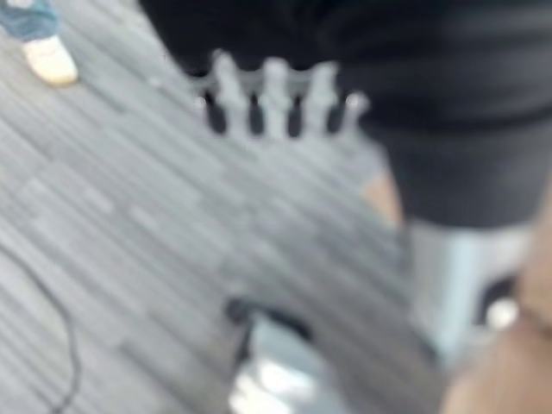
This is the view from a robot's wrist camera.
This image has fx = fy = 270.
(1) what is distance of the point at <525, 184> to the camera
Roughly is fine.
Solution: Approximately 11 cm
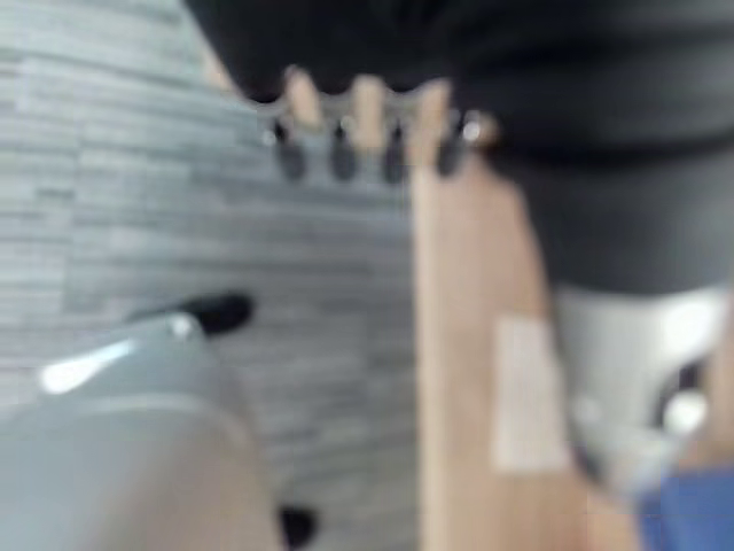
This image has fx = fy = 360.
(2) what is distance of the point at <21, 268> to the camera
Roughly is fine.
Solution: Approximately 46 cm
